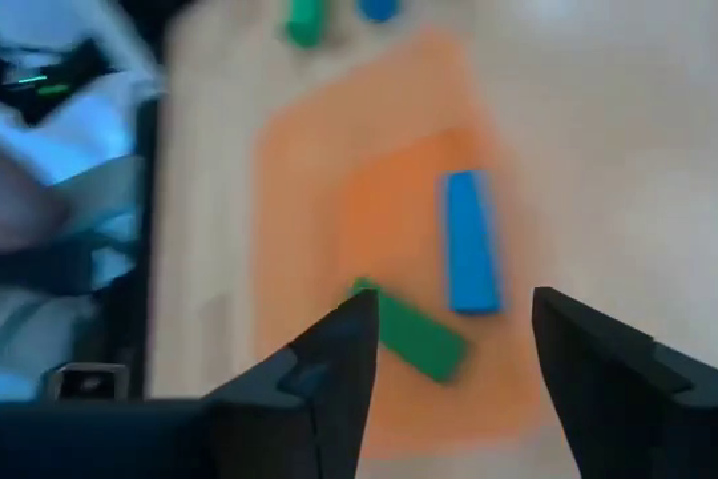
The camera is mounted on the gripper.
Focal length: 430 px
The green block near 428,345 has a depth from the camera of 8.8 inches.
To bring the tool in line with the blue block near 470,245, nudge it right.
The gripper-frame vertical offset from the gripper line to the green block near 428,345 comes out to 3.0 inches down.
